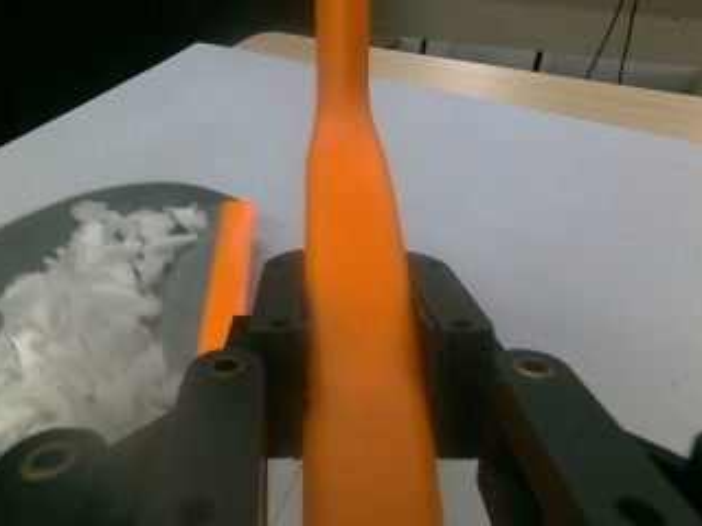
how far away is the surface at (431, 314) from the camera in this shot
Use m. Number only.

0.085

From this vantage point, how far off is the surface at (578, 152), in m? Number only.

0.313

Checking: how far is the surface at (266, 340) from the surface at (694, 117), in m? Number only.

0.405

Estimate how far from the lens the surface at (670, 498) is. Use m. Number only.

0.049

Q: distance between the surface at (431, 314) and the surface at (578, 152), in m? Number only.

0.274

Measure the surface at (670, 498) to the surface at (615, 73), straight line. Use m. Number only.

1.462

The surface at (266, 340) nearer to the lens than the surface at (439, 185)?

Yes

Guess how far the surface at (615, 73) is from the lens. Use m. Number only.

1.264

